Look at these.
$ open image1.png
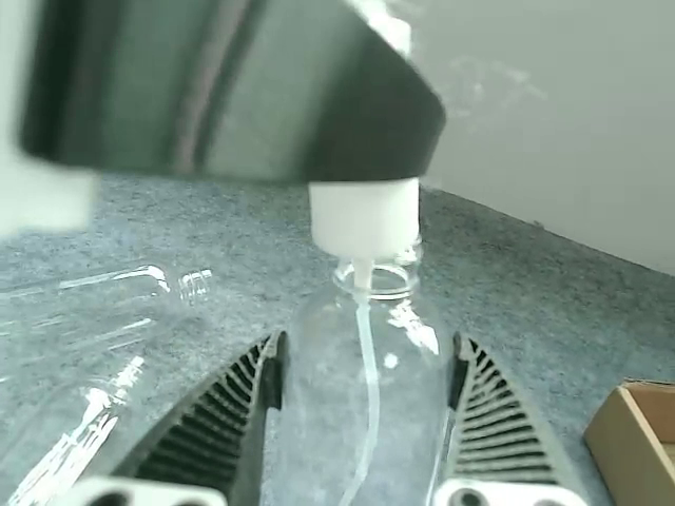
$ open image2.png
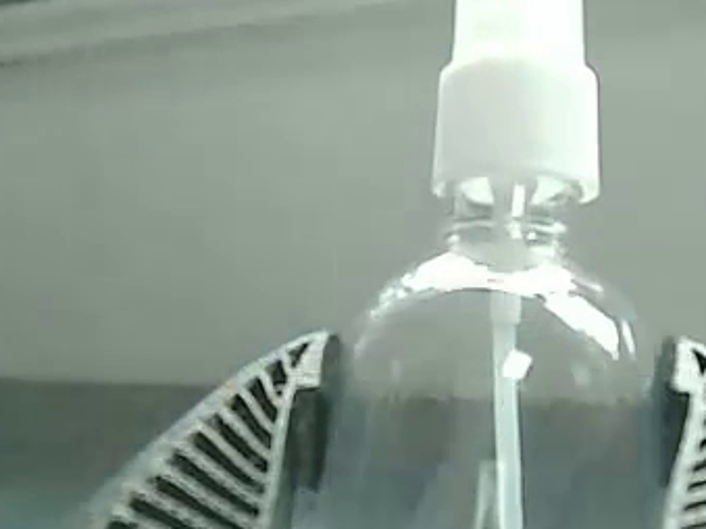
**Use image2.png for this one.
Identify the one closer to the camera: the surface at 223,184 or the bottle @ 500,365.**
The bottle @ 500,365.

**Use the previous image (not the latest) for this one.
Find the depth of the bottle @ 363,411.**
10.8 centimeters.

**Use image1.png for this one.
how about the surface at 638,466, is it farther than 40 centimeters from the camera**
No.

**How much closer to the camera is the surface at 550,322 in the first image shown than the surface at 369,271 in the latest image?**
23.2 centimeters.

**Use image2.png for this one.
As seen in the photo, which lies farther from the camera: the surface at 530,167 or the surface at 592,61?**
The surface at 592,61.

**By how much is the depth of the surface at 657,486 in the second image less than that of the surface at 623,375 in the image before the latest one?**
17.2 centimeters.

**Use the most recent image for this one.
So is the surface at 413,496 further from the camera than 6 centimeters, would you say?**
Yes.

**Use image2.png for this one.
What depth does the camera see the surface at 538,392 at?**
11.9 centimeters.

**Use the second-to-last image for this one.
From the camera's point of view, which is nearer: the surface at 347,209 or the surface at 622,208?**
The surface at 347,209.

